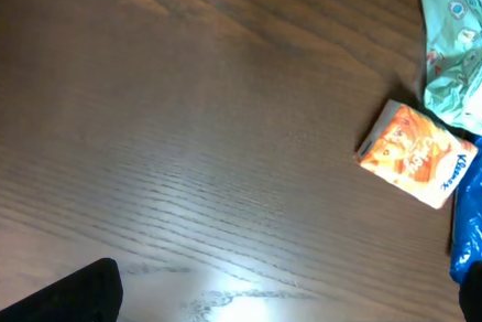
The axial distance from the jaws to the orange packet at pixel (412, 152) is 0.156 m.
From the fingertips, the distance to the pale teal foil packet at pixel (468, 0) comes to 0.216 m.
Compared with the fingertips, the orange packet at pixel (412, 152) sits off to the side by 0.087 m to the right.
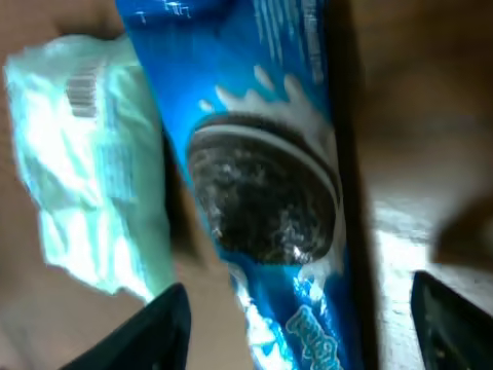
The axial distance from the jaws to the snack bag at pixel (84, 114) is 0.057 m.
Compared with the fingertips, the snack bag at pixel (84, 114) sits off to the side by 0.081 m to the left.
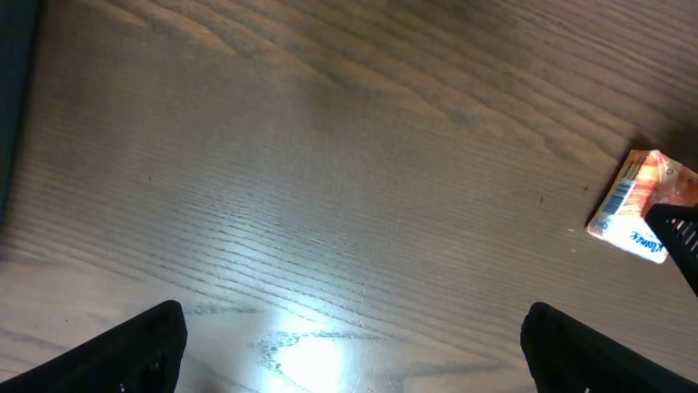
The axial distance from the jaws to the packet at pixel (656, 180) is 0.170 m.
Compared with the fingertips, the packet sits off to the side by 0.227 m to the right.
